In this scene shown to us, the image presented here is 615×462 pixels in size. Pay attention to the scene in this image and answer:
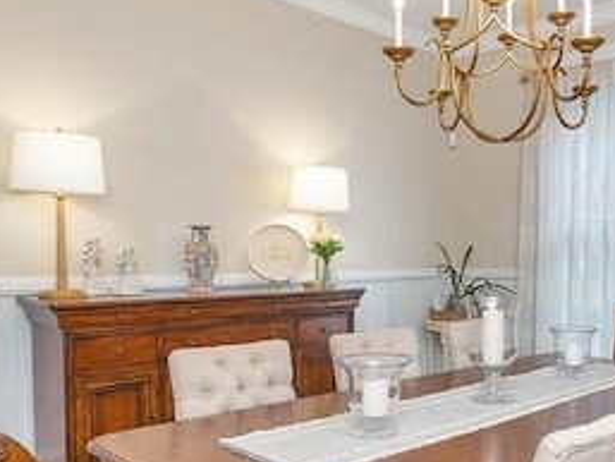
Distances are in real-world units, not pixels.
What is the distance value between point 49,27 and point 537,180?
2.78 m

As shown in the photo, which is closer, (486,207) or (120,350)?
(120,350)

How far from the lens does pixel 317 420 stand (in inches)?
76.3

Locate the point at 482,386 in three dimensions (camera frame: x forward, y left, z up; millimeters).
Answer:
(2265, -617, -552)

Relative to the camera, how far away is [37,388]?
3.29m

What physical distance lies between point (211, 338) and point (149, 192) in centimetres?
85

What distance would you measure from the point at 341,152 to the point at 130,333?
74.8 inches

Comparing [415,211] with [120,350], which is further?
[415,211]

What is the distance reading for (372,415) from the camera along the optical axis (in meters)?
1.74

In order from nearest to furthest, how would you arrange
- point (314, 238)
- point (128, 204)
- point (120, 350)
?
point (120, 350)
point (128, 204)
point (314, 238)

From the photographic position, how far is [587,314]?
3905mm

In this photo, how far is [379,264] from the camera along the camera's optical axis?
4543 mm

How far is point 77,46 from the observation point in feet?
11.5

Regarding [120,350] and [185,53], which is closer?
[120,350]

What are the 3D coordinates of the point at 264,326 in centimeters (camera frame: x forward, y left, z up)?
(338, 18, -48)

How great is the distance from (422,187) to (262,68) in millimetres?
1412

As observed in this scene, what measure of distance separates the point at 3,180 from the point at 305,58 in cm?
177

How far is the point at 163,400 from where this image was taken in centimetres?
308

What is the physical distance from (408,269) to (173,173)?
5.71 feet

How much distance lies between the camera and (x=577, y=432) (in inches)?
42.4

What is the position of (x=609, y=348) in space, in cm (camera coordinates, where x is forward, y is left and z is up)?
(384, -188, -73)

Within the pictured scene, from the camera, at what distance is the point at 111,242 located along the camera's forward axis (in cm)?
353

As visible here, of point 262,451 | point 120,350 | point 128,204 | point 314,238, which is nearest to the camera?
point 262,451
